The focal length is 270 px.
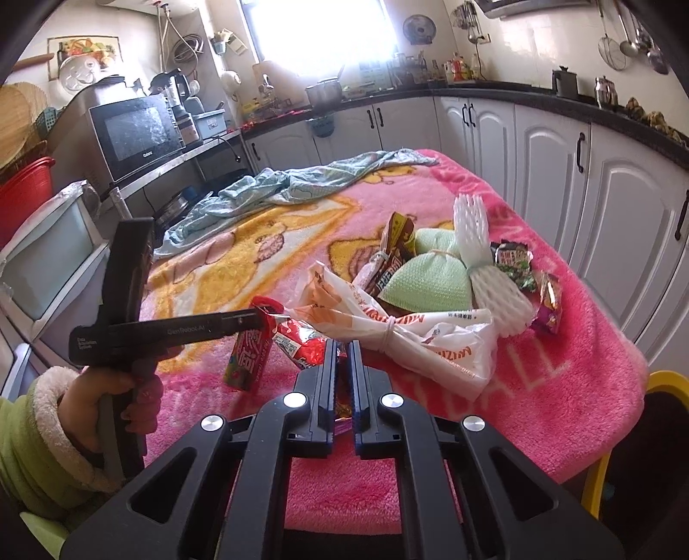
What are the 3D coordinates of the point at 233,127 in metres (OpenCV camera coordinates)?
(-0.773, -1.102, 1.521)

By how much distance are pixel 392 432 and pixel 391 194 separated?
0.461 m

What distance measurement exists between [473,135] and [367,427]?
58.01 inches

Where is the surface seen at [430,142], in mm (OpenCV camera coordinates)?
(596, -947, 1526)

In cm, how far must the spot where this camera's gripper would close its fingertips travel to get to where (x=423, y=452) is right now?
7.8

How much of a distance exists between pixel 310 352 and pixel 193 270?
1.340 ft

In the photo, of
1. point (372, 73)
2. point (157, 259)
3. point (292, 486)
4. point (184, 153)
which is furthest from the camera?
point (372, 73)

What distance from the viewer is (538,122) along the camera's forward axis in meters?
0.598

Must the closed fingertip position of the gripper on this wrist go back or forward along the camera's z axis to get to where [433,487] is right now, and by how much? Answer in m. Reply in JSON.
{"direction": "back", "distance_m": 0.087}

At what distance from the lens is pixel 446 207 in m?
0.392

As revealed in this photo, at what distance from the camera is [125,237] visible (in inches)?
5.52

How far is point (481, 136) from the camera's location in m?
1.030

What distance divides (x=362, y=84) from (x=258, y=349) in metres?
2.189

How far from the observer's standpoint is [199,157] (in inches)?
57.35

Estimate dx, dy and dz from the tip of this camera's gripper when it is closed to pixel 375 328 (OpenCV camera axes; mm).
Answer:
(25, -2, 72)

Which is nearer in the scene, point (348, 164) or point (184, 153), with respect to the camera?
point (348, 164)

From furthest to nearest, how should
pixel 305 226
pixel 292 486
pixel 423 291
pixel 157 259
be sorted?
pixel 157 259 → pixel 305 226 → pixel 423 291 → pixel 292 486

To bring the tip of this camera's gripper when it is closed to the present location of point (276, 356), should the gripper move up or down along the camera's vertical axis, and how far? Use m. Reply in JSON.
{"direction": "down", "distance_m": 0.036}

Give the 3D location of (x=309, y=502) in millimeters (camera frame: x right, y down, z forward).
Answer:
(-23, 155, 138)

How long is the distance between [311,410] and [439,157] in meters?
0.676

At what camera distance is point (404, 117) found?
142.5 centimetres

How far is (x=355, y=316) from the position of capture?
0.204 m

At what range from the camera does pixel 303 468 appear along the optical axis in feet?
0.527

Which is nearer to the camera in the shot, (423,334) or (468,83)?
(423,334)

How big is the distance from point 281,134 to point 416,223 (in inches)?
57.48

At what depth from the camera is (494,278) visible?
0.200 metres

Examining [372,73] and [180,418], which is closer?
[180,418]
